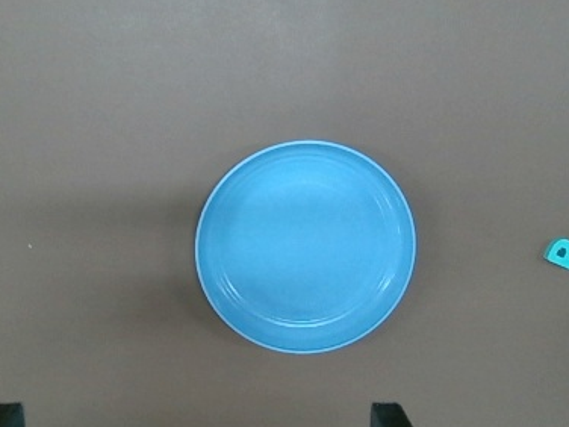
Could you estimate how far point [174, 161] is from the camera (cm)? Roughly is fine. 52 cm.
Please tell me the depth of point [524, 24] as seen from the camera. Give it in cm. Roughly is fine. 53 cm.
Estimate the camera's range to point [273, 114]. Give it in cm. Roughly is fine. 52 cm.
